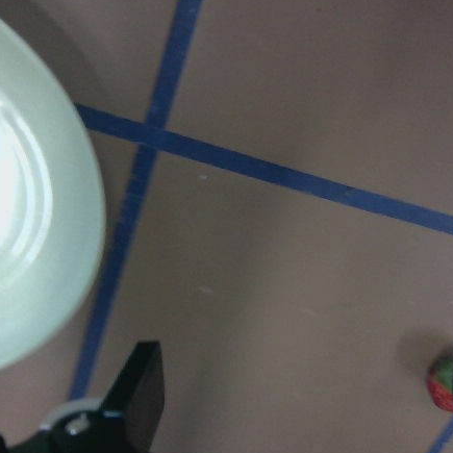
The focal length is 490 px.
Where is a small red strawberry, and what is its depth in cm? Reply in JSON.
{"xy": [441, 373], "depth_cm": 28.4}
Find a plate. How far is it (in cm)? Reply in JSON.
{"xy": [17, 191], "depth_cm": 22.2}
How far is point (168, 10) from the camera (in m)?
0.203
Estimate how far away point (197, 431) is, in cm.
30.6
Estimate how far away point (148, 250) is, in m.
0.248
